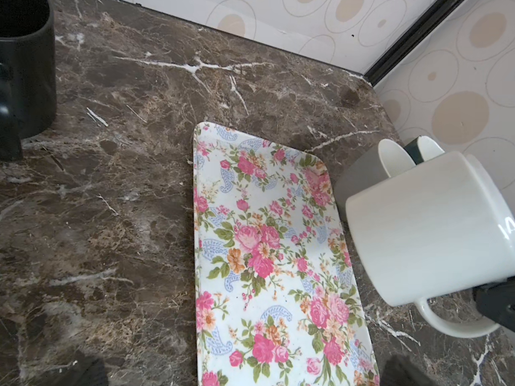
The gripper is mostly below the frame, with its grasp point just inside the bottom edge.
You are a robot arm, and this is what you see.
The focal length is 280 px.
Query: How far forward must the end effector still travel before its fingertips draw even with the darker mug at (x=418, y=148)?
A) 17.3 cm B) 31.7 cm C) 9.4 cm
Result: B)
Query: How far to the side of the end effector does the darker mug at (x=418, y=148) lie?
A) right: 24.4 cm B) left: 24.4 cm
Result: A)
